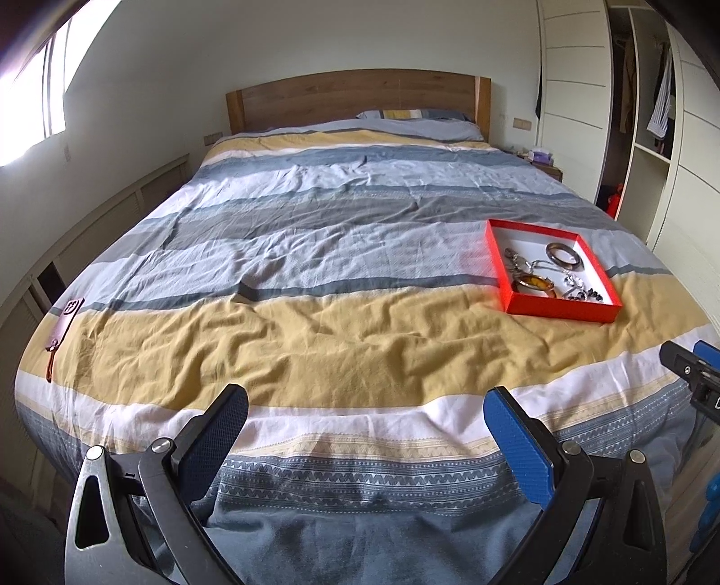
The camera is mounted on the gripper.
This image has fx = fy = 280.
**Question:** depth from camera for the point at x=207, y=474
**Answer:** 6.8 cm

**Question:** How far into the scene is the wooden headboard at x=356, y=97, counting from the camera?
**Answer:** 145.5 cm

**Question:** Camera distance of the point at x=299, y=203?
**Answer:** 62.6 cm

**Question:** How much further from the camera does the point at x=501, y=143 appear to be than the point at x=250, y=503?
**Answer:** 151.9 cm

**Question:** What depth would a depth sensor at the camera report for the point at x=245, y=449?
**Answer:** 20.7 cm

